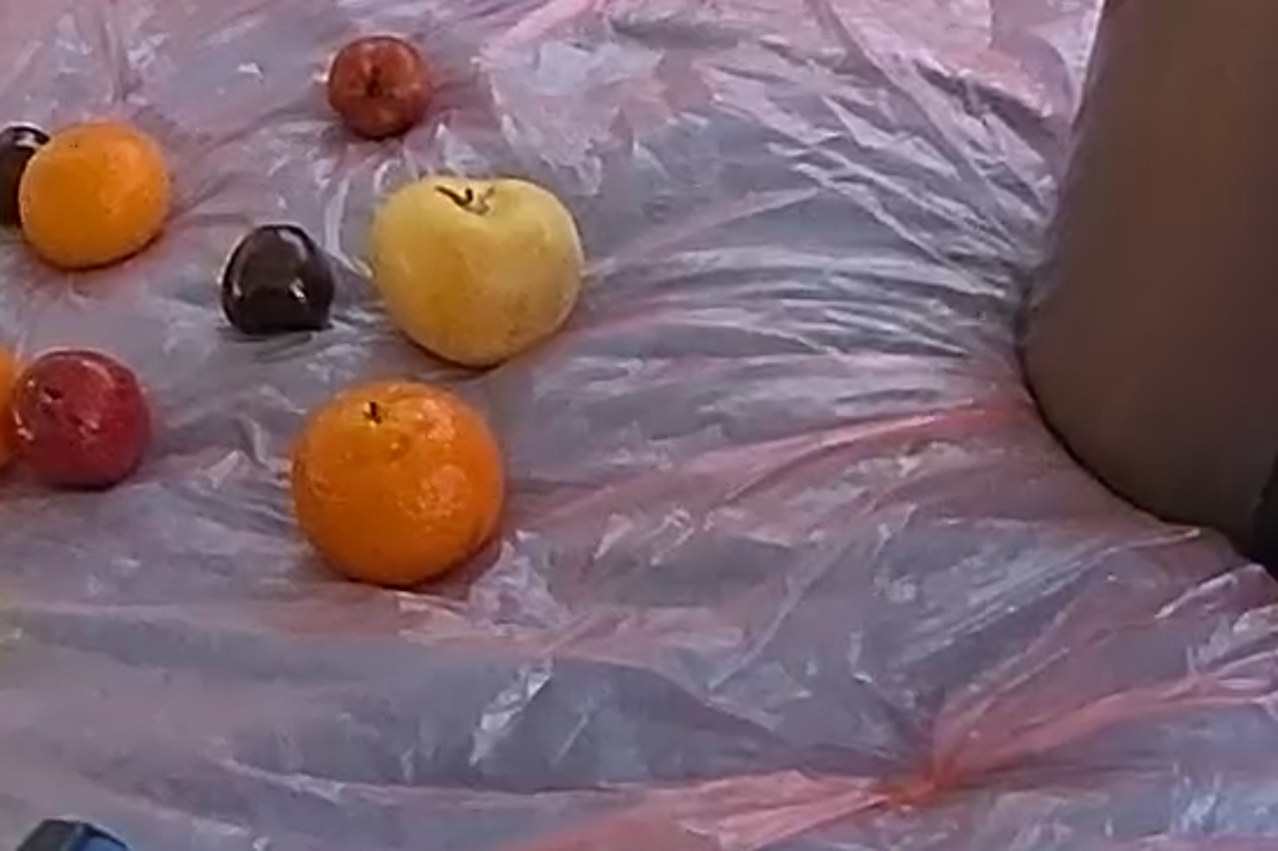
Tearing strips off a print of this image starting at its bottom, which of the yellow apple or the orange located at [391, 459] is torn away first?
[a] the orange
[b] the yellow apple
a
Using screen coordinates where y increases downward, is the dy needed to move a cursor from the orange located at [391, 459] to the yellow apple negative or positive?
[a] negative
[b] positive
a
